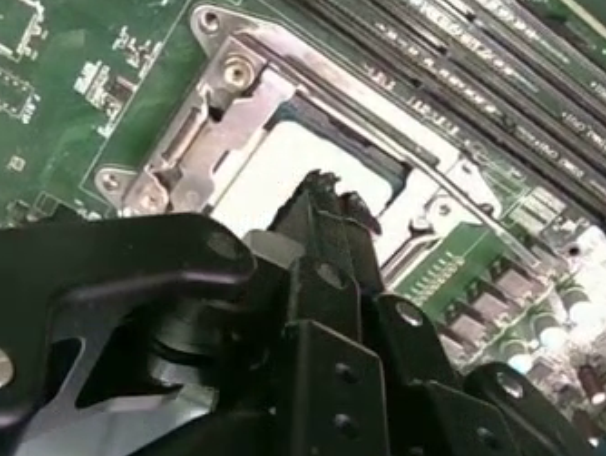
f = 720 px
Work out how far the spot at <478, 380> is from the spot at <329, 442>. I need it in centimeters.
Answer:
4.6
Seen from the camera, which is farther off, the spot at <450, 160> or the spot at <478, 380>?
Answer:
spot at <450, 160>
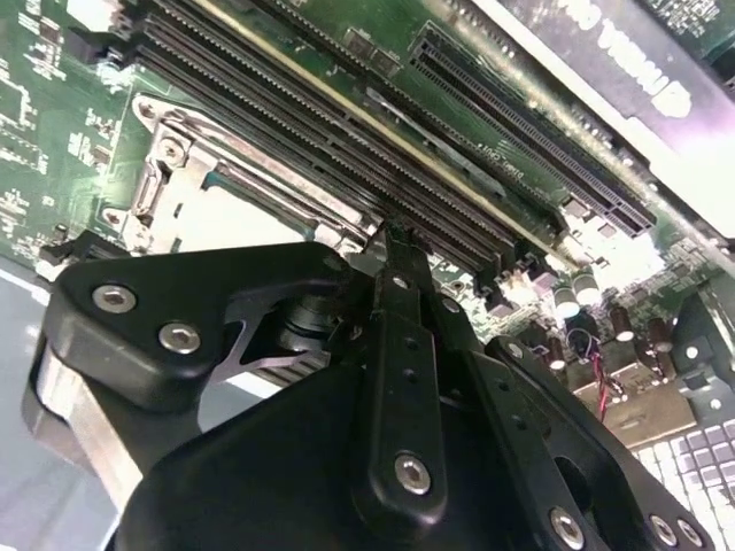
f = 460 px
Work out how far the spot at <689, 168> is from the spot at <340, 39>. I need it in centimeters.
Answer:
9.4
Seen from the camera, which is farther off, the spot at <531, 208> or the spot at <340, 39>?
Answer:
spot at <531, 208>
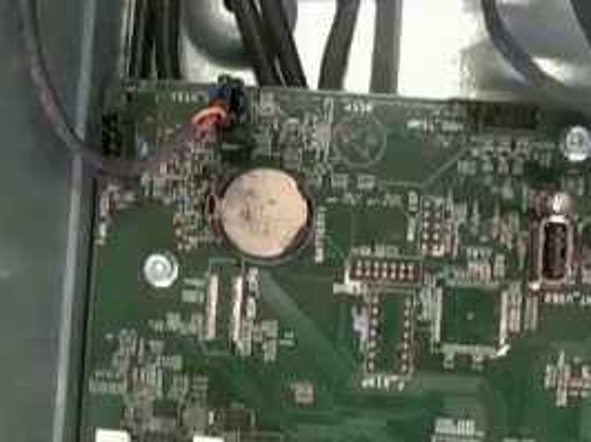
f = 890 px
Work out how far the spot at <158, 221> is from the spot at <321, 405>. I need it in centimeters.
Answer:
5.7
